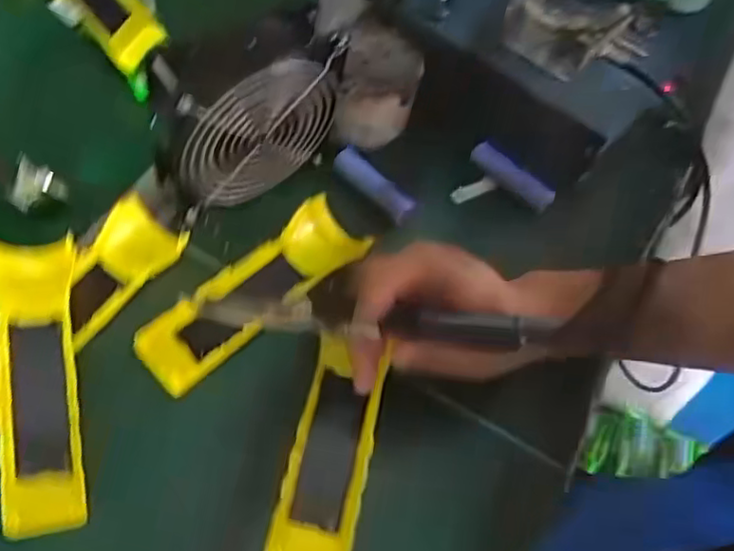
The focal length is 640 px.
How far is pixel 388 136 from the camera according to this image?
0.497 m

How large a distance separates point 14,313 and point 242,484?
0.760ft

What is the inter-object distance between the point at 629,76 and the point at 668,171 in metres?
0.093

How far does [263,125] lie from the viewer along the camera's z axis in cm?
39.8

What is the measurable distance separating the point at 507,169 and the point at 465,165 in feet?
0.111

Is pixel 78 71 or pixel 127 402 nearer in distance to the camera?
pixel 127 402

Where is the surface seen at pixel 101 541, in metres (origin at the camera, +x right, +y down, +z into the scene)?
(-0.196, 0.196, 0.439)

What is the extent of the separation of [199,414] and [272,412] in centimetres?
5.8

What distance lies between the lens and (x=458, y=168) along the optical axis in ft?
1.713

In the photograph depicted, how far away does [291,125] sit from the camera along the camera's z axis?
0.415 m

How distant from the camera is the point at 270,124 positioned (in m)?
0.401

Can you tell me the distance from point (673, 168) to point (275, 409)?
35.2 centimetres

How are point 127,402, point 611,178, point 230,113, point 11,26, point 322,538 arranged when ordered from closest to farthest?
point 322,538, point 230,113, point 127,402, point 611,178, point 11,26

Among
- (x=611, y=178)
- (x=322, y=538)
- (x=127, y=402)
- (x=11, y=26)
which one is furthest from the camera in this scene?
(x=11, y=26)

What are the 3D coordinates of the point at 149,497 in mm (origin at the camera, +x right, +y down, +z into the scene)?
(-166, 170, 463)

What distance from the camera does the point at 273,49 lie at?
0.391 metres

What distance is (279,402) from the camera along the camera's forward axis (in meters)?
0.504

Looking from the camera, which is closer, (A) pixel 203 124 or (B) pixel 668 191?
(A) pixel 203 124

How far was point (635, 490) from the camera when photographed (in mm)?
300

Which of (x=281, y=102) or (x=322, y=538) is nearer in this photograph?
(x=322, y=538)

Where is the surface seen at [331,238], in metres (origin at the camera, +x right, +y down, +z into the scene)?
(-0.026, -0.024, 0.430)

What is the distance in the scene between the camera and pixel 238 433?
49.5 centimetres

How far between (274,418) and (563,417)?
0.210 m
